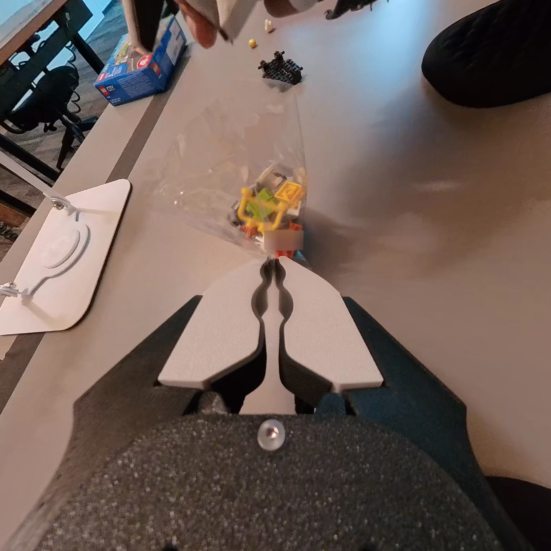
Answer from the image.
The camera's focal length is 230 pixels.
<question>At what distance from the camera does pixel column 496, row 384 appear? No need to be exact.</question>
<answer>13 centimetres</answer>
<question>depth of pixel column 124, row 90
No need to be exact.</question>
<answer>45 centimetres</answer>
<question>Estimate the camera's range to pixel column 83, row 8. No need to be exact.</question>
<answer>137 centimetres</answer>
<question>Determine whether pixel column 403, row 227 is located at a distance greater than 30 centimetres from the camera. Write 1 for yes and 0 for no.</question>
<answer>0</answer>
